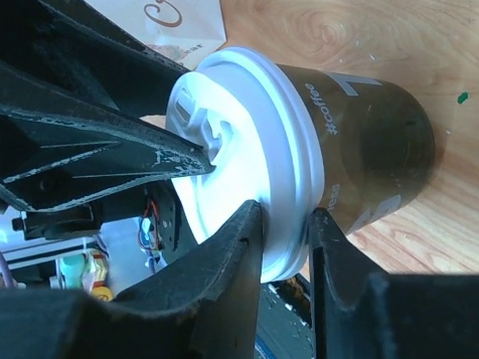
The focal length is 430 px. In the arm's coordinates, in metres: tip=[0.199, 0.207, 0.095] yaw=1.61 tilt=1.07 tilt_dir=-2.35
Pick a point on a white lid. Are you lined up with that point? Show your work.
White lid: pixel (235, 109)
Where the gripper would land, going straight down: (378, 190)
Error right in the image ~ -0.009 m
Error up in the image ~ 0.035 m
Image right, in the arm's axes = (cos(yaw), sin(yaw)) = (cos(1.61), sin(1.61)) = (-0.039, 0.999)
Image up, in the arm's axes = (-sin(yaw), cos(yaw)) = (-0.999, -0.039)
Move = error right * image right + error up * image up = -0.009 * (-0.039, 0.999) + 0.035 * (-0.999, -0.039) = (-0.035, -0.010) m
New position = tip + move = (0.199, 0.207) + (-0.035, -0.010) = (0.164, 0.197) m
Length of the move = sqrt((-0.035)**2 + (-0.010)**2) = 0.036 m
Lined up (within 0.02 m)? 0.036 >= 0.02, so no
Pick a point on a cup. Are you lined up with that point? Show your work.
Cup: pixel (316, 137)
Where the gripper would land, going straight down: (378, 190)
Error right in the image ~ 0.010 m (measured in the arm's xy plane; from this camera angle, the point appears left of the landing spot)
Error up in the image ~ 0.027 m
Image right, in the arm's axes = (cos(yaw), sin(yaw)) = (cos(1.61), sin(1.61)) = (-0.039, 0.999)
Image up, in the arm's axes = (-sin(yaw), cos(yaw)) = (-0.999, -0.039)
Move = error right * image right + error up * image up = 0.010 * (-0.039, 0.999) + 0.027 * (-0.999, -0.039) = (-0.027, 0.009) m
New position = tip + move = (0.199, 0.207) + (-0.027, 0.009) = (0.172, 0.216) m
Length of the move = sqrt((-0.027)**2 + 0.009**2) = 0.028 m
Lined up (within 0.02 m)? 0.028 >= 0.02, so no
